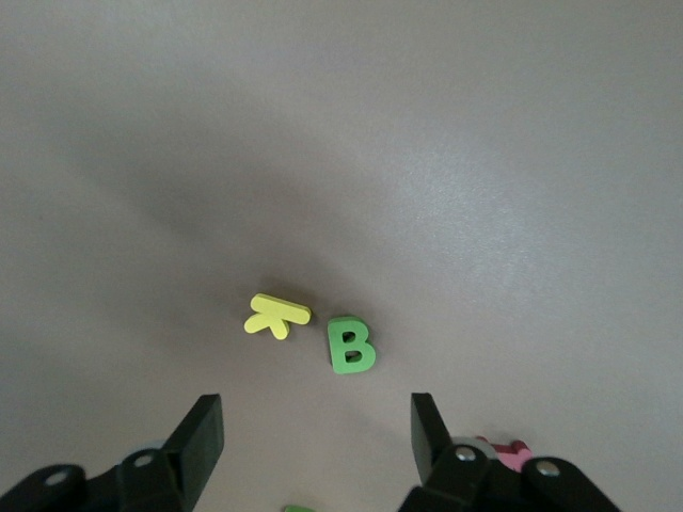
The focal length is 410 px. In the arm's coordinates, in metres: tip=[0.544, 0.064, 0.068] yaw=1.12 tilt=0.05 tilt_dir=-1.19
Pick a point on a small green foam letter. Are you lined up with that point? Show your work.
Small green foam letter: pixel (352, 352)
Going straight down, the gripper lands at: (327, 346)
Gap right in the image ≈ 0.014 m
Gap up in the image ≈ -0.006 m
Image right, in the arm's axes = (cos(yaw), sin(yaw)) = (cos(1.12), sin(1.12)) = (0.436, 0.900)
Image up, in the arm's axes = (-sin(yaw), cos(yaw)) = (-0.900, 0.436)
Move = gap right · image right + gap up · image up = 0.014 · (0.436, 0.900) + (-0.006) · (-0.900, 0.436) = (0.012, 0.010) m
Target = tip + move = (0.544, 0.064) + (0.012, 0.010) = (0.556, 0.074) m
Distance to move = √(0.012² + 0.010²) = 0.016 m
Lined up (within 0.02 m)? 0.016 < 0.02, so yes
